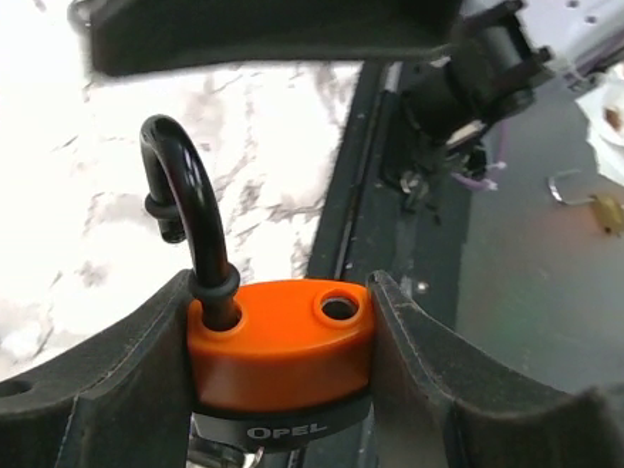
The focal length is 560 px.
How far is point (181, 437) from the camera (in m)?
0.119
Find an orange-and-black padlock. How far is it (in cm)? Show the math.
Location: (282, 379)
Edge pixels: (192, 364), (370, 364)
Apparent size = 370 − 192 = 178 px
True size ≈ 3.9 cm
Distance = focal length × true size / apparent size = 560 × 3.9 / 178 = 12.3 cm
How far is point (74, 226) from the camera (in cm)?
34.3
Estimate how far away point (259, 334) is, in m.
0.120
